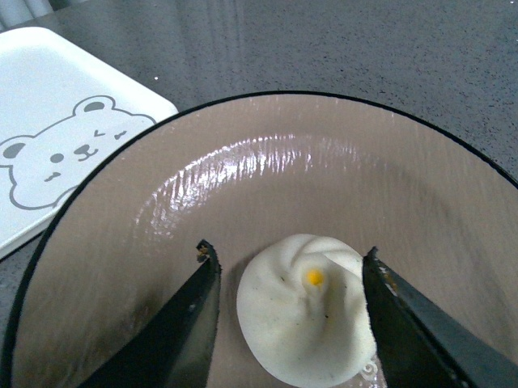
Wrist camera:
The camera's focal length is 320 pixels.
Input: left/right + up/down from the gripper axis to the white pleated bun at (307,310)
A rough figure will do.
Output: 1 cm to the right and 2 cm down.
Input: How much approach distance remains between the fingertips and the black-rimmed plate at (324,179)? A rough figure will do.
Output: Estimated 9 cm.
Input: Quick one: fingertip distance to the cream tray at (57,137)? A rough figure will do.
Output: 24 cm away.
Input: How far sideways must you move the gripper to be aligned with the black-rimmed plate at (324,179)? A rough figure will do.
Output: Roughly 3 cm to the right.
